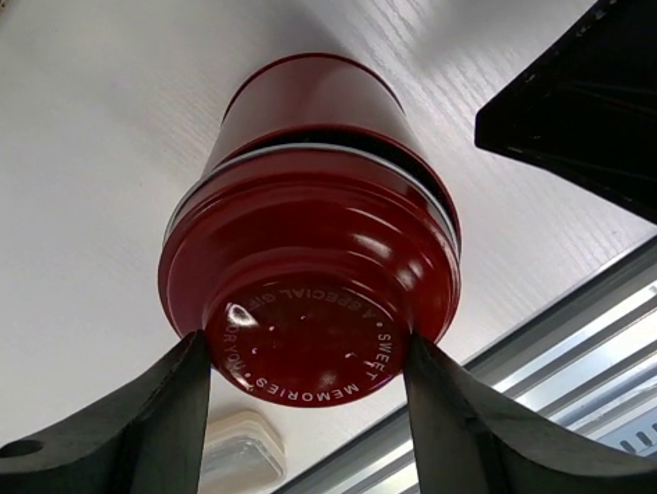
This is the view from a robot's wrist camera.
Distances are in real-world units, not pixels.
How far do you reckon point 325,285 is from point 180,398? Roughly 0.042 m in a straight line.
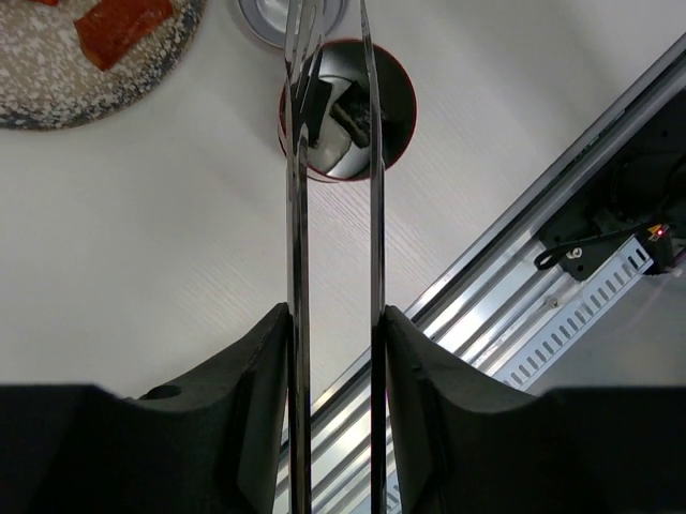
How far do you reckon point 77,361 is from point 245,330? Roughly 0.143 m in a straight line.
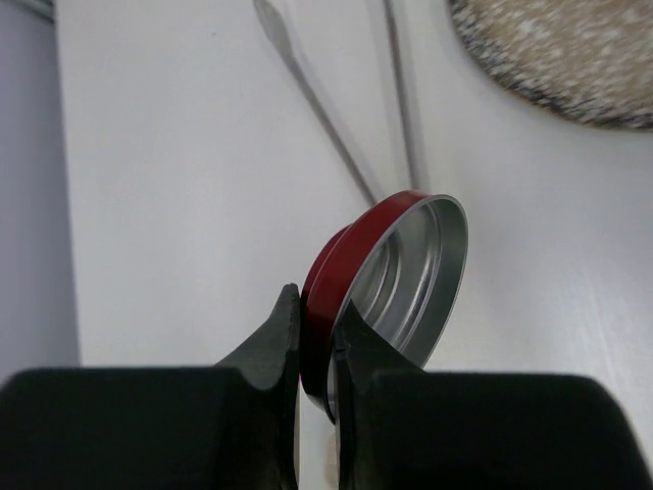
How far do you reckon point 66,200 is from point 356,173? Roughly 0.431 m in a straight line.
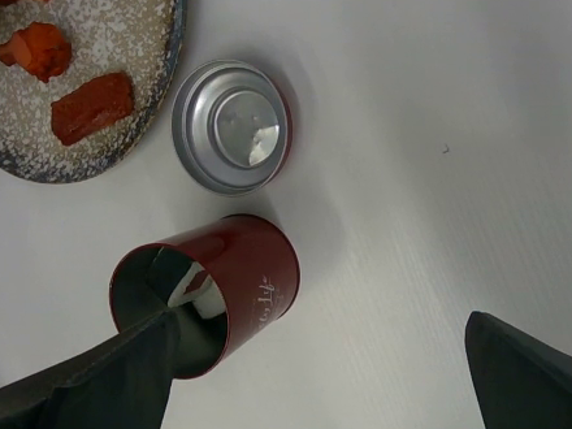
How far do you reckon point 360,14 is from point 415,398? Roughly 0.258 m in a straight line.
